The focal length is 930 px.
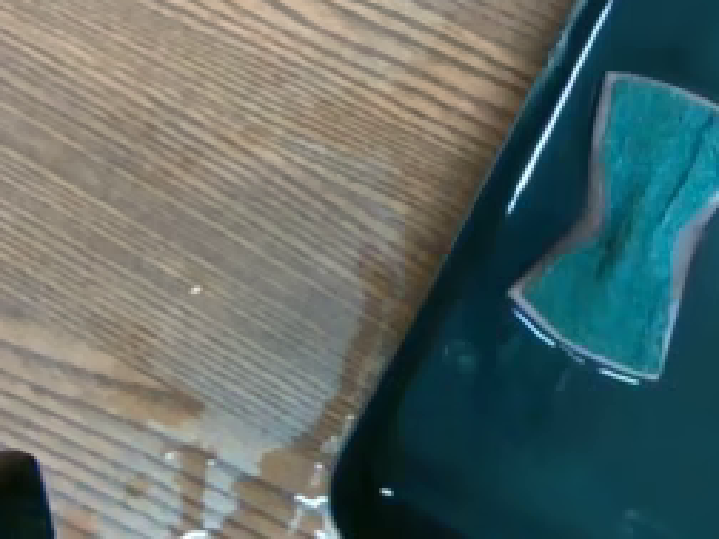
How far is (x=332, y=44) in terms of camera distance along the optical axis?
1.075 feet

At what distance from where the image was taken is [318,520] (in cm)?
34.3

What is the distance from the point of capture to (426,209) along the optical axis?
0.33m

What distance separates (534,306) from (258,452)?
11.5cm

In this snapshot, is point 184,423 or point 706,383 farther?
point 184,423

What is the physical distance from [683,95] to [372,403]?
140 millimetres

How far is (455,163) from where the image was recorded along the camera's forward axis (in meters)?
0.32

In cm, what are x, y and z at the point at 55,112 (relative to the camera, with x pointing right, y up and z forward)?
(-10.7, 5.7, 34.8)

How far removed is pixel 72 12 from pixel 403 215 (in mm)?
140

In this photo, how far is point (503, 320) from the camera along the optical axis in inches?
12.66

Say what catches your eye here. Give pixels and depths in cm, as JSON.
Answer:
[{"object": "sponge", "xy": [640, 221], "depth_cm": 28.7}]

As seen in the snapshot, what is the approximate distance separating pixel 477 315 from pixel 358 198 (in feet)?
0.19

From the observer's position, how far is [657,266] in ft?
0.95

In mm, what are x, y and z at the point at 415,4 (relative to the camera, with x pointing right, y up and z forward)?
(20, 94, 321)

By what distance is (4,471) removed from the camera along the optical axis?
96 millimetres

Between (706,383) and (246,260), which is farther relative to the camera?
(246,260)

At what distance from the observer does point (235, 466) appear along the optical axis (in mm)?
347
